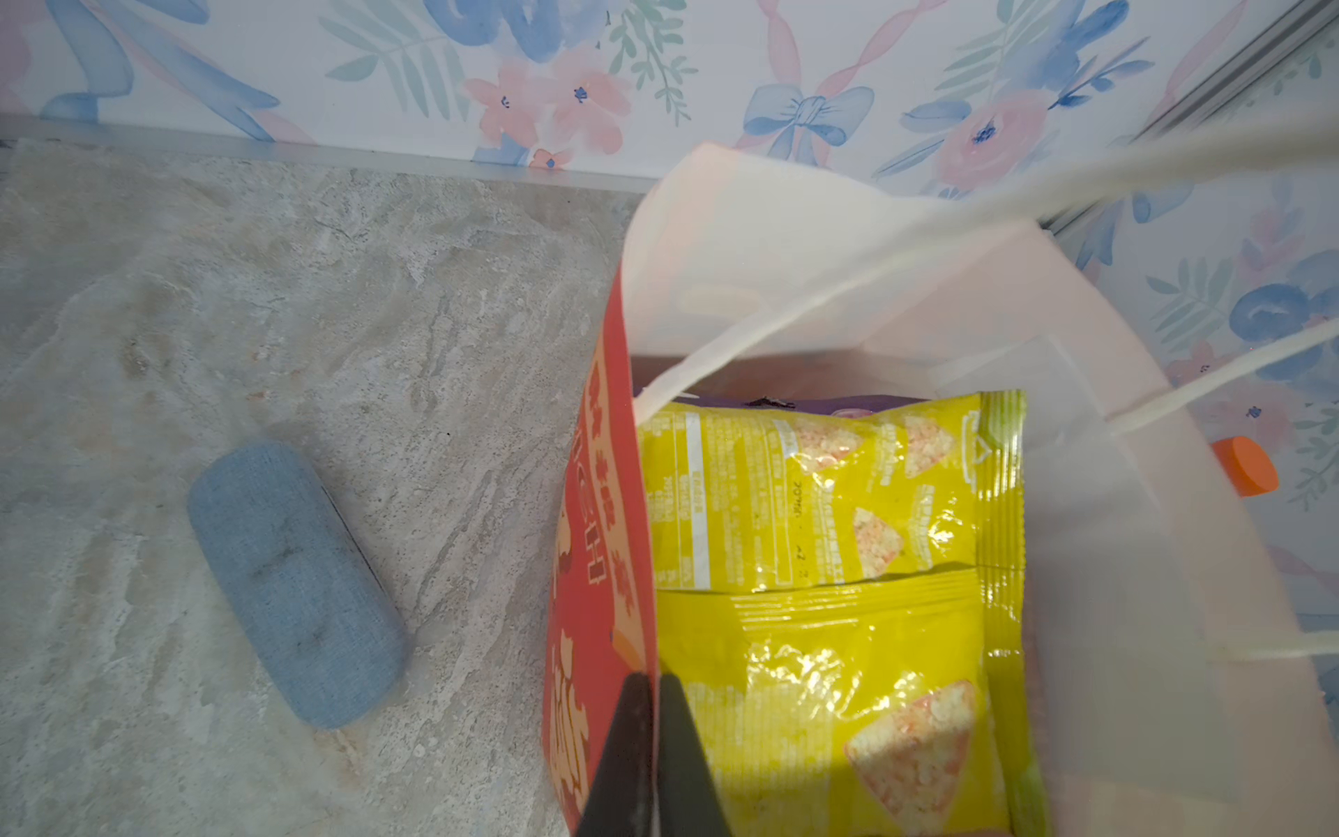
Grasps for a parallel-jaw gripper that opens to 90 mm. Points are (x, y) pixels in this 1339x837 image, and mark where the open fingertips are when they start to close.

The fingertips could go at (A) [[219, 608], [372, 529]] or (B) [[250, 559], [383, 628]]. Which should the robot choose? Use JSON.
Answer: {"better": "A", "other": "too_narrow"}

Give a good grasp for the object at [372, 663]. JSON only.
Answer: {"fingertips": [[227, 631], [380, 536]]}

